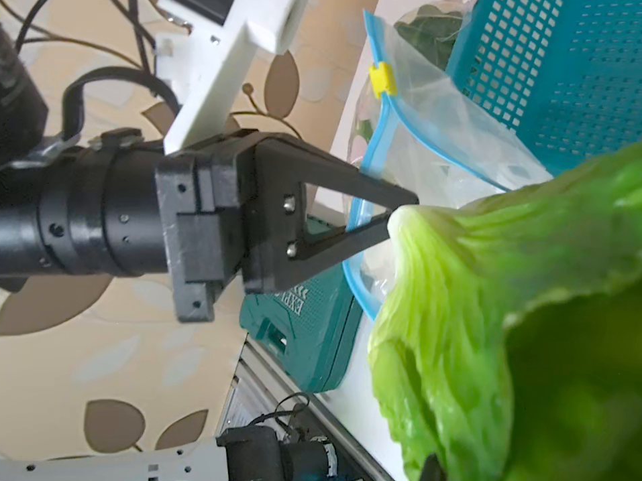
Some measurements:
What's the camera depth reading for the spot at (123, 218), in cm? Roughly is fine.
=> 23 cm
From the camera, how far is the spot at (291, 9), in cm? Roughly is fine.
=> 20 cm
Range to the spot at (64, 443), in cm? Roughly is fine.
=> 81 cm
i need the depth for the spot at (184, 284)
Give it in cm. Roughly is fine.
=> 22 cm
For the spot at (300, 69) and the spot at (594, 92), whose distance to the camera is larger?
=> the spot at (300, 69)
